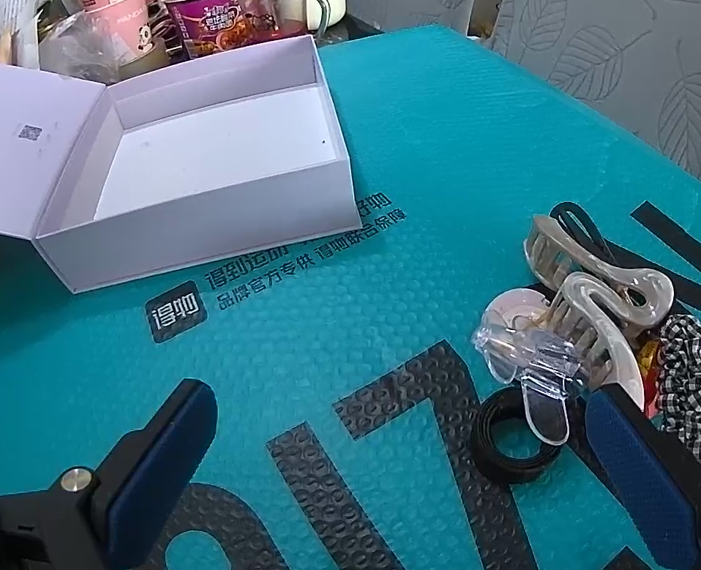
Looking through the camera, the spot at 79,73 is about 389mm away.
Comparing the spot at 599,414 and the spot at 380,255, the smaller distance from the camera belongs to the spot at 599,414.
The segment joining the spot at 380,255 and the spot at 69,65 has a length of 399mm.
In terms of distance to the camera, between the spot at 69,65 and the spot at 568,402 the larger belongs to the spot at 69,65.
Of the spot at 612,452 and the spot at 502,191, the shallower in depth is the spot at 612,452.
